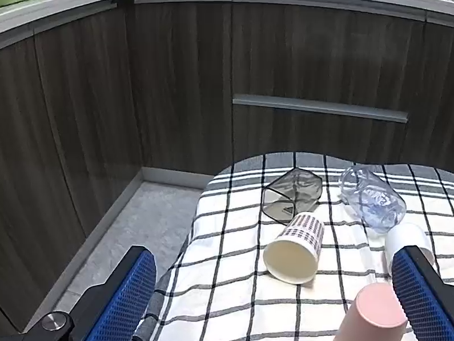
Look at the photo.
Q: If someone denied that the dotted paper cup at pixel 293,247 is nearer the camera than the pink cup at pixel 368,332, would they be wrong or right?
(1) wrong
(2) right
A: (2) right
Q: If the picture were rotated 90 degrees to the right, would the dotted paper cup at pixel 293,247 sit above or below the pink cup at pixel 368,332?
(1) below
(2) above
A: (2) above
Q: If you number the objects in this photo along a horizontal line so that the dotted paper cup at pixel 293,247 gets a larger number than the pink cup at pixel 368,332, do you start counting from the left or right?
(1) right
(2) left
A: (1) right
